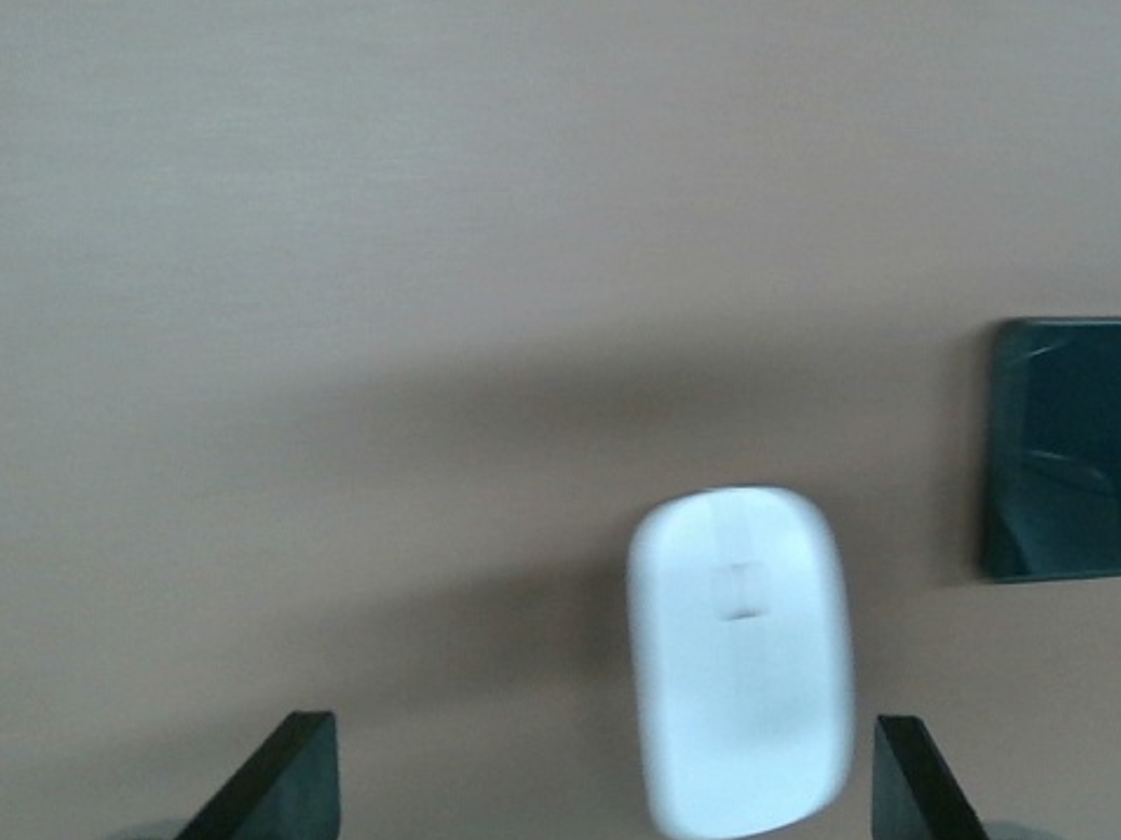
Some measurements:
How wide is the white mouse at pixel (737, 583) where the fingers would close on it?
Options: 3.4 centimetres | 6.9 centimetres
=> 6.9 centimetres
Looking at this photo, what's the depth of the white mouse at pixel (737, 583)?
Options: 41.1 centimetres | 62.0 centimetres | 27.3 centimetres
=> 27.3 centimetres
